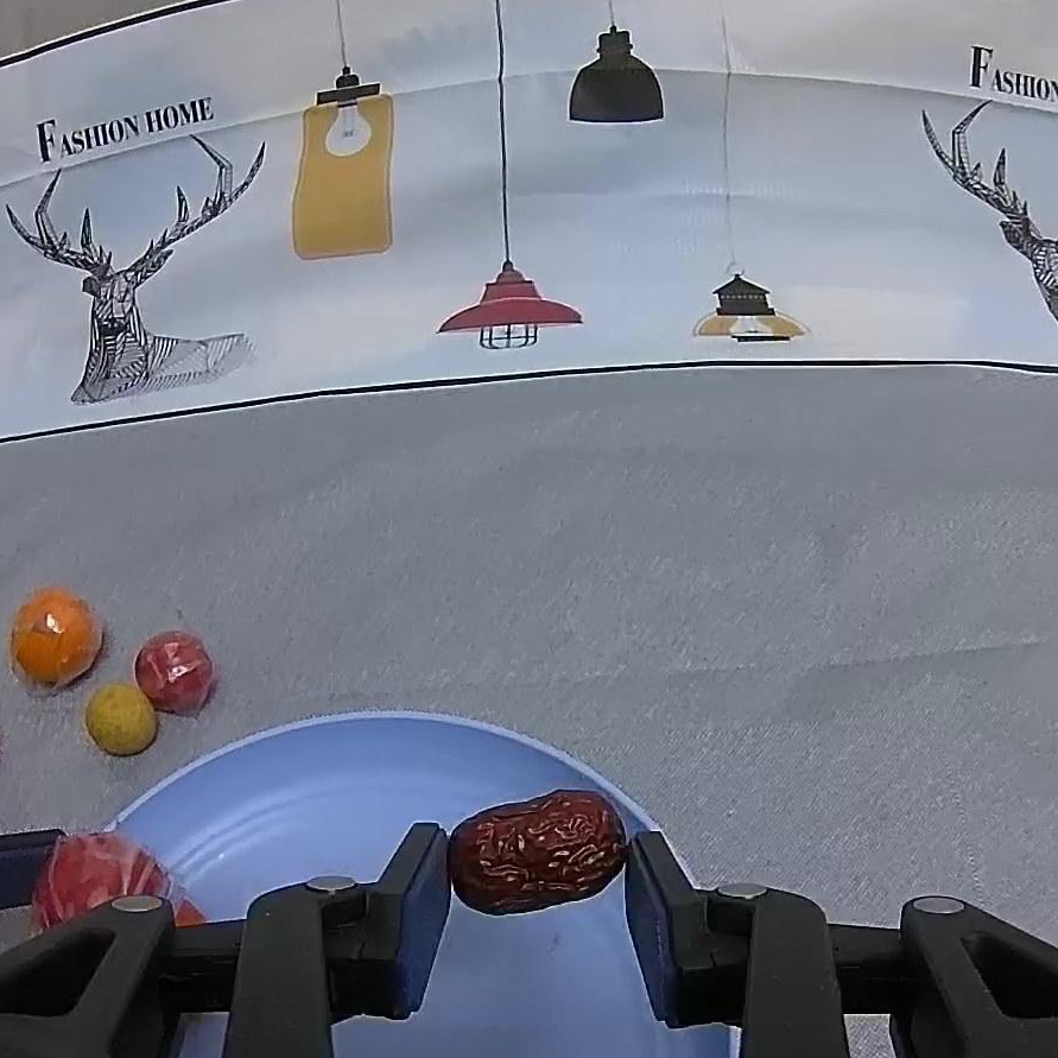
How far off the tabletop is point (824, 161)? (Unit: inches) 2.9 in
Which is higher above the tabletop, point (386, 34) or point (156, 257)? point (386, 34)
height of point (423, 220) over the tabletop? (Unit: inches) 2.0 in
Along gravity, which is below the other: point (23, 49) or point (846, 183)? point (846, 183)
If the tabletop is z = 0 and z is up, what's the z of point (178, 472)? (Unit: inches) 0.0 in
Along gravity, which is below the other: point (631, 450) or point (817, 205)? point (631, 450)
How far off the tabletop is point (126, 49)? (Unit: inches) 7.5 in
